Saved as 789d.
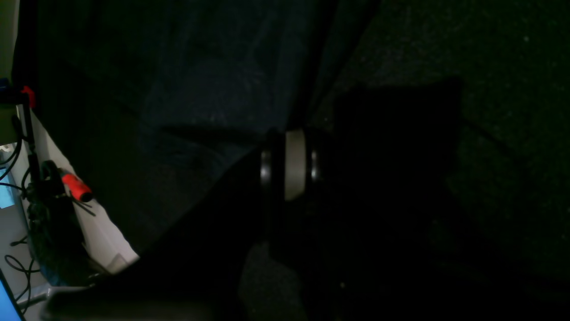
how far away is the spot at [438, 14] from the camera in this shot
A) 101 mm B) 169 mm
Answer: A) 101 mm
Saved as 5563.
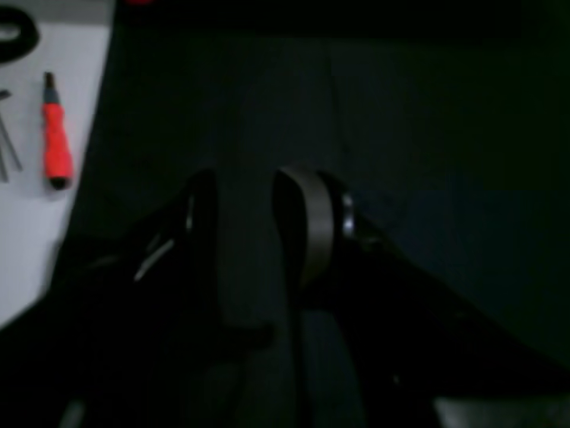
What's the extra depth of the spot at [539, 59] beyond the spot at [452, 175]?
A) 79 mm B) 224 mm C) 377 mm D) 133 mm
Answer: A) 79 mm
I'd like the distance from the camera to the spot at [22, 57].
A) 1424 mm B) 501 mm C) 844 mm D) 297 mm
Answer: D) 297 mm
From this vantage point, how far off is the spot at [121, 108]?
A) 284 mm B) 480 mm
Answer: A) 284 mm
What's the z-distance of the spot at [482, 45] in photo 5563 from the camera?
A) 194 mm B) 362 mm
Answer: B) 362 mm
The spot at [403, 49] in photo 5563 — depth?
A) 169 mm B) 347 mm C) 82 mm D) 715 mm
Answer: B) 347 mm
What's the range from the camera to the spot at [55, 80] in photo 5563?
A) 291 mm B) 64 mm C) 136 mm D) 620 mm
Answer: A) 291 mm
